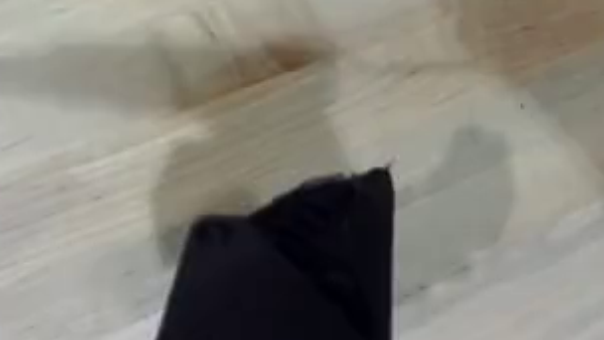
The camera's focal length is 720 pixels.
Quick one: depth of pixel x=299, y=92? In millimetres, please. approx. 389 millimetres
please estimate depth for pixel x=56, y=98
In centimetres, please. approx. 36.8 centimetres
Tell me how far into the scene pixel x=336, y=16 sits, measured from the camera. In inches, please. approx. 15.4 inches
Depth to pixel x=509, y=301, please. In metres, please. approx. 0.417 metres
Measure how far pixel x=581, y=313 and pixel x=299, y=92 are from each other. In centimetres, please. approx. 21.7 centimetres
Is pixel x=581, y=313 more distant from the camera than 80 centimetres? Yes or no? no
